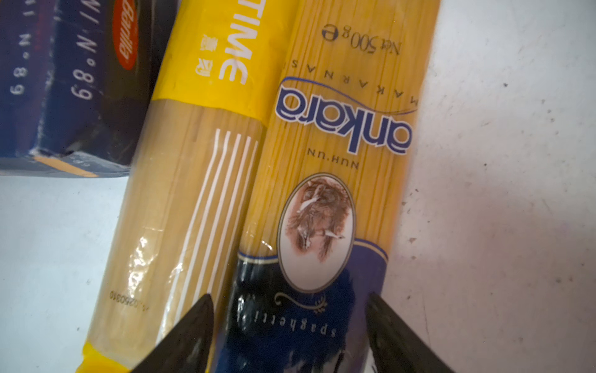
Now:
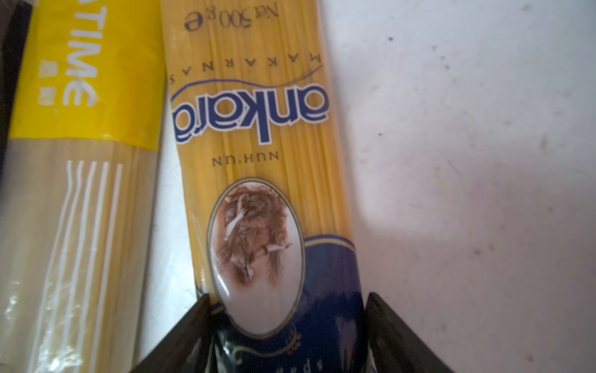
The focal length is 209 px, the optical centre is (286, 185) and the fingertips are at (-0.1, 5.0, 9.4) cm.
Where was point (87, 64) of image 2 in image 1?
[244, 46]
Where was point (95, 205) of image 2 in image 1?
[237, 172]
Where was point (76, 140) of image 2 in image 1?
[227, 113]
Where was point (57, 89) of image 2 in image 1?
[214, 63]
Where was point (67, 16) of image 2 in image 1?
[232, 1]
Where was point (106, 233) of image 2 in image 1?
[242, 198]
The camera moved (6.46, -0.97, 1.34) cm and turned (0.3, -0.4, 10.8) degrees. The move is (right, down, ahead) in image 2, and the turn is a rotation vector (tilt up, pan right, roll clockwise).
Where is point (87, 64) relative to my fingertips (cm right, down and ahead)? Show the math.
Same point in image 1: (244, 46)
Lens distortion: small
Without the rotation = (244, 46) rotated by (-0.3, 0.4, -10.8) degrees = (221, 58)
Disparity in x = 221 − 87 = 134 px
Pixels from centre = 221 − 286 = -65 px
Depth = (focal length × move right − pixels from centre × move ahead) / disparity = (209 × 6.46 − (-65) × 1.34) / 134 = (1350.14 − (-87.1)) / 134 = 1437.24 / 134 = 10.7 cm
Right of the camera ≈ -10.2 cm
Down from the camera ≈ -5.8 cm
From the fingertips = (right, down, depth) − fingertips = (-10.2, -5.8, 10.7) − (-0.1, 5.0, 9.4) = (-10.1, -10.8, 1.3) cm
Between the fingers? no
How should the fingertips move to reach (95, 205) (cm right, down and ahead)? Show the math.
Same point in image 1: (237, 172)
Lens distortion: small
Without the rotation = (237, 172) rotated by (-0.3, 0.4, -10.8) degrees = (237, 182)
Disparity in x = 237 − 95 = 142 px
Pixels from centre = 237 − 286 = -49 px
Depth = (focal length × move right − pixels from centre × move ahead) / disparity = (209 × 6.46 − (-49) × 1.34) / 142 = (1350.14 − (-65.66)) / 142 = 1415.8 / 142 = 10.0 cm
Right of the camera = (x − centre x) × depth / focal length = (95 − 286) × 10.0 / 209 = -9.1 cm
Down from the camera = (y − centre y) × depth / focal length = (205 − 185) × 10.0 / 209 = 1.0 cm
From the fingertips = (right, down, depth) − fingertips = (-9.1, 1.0, 10.0) − (-0.1, 5.0, 9.4) = (-9.0, -4.0, 0.6) cm
Between the fingers? no
